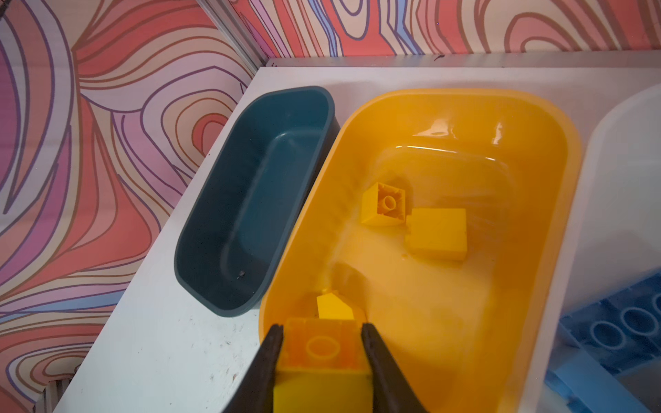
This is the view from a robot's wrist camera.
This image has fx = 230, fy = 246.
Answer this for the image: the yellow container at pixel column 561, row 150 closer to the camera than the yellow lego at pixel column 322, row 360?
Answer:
no
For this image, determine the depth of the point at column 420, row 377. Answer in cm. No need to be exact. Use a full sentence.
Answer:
Along the camera's viewing axis, the point at column 420, row 377 is 18cm out.
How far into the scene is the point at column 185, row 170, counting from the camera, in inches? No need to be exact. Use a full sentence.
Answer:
The distance between the lens and the point at column 185, row 170 is 20in.
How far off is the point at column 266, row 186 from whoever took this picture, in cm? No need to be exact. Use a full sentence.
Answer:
Measured from the camera, the point at column 266, row 186 is 34cm away.
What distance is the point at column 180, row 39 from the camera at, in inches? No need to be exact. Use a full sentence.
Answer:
In this image, the depth of the point at column 180, row 39 is roughly 17in.
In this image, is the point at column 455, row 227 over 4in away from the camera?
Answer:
yes
